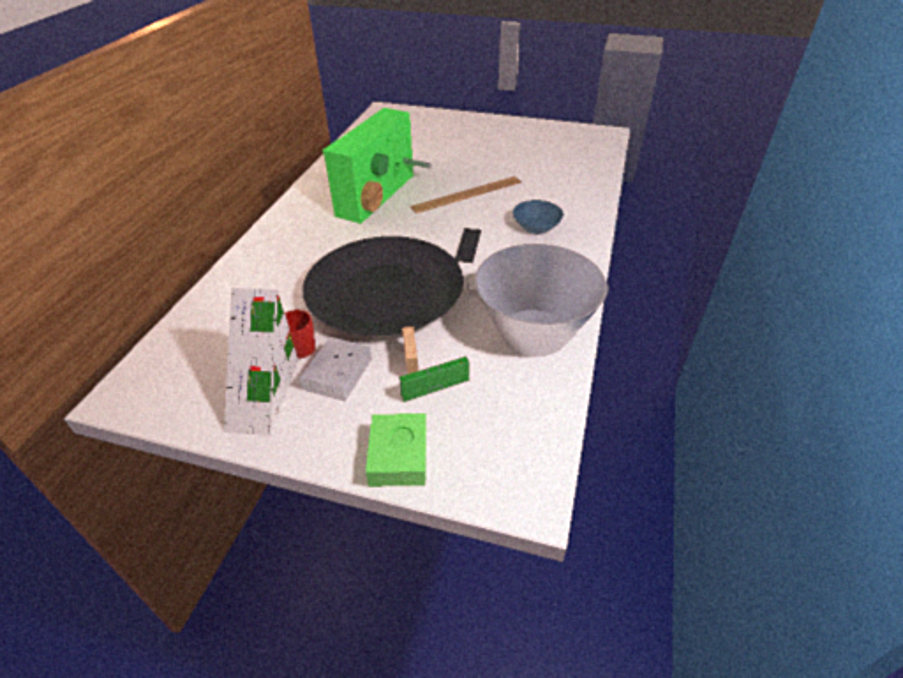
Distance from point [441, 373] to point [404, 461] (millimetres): 128
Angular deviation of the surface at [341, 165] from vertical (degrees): 1
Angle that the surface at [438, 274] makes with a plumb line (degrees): 67
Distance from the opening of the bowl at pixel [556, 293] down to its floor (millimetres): 86
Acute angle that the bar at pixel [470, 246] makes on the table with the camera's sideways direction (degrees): 79
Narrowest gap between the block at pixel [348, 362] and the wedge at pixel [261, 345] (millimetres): 20
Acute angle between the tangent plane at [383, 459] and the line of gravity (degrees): 90
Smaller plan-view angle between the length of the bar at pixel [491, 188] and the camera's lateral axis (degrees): 29
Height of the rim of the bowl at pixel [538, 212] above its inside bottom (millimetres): 23
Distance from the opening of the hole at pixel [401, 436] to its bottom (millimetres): 4
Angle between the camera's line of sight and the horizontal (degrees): 44
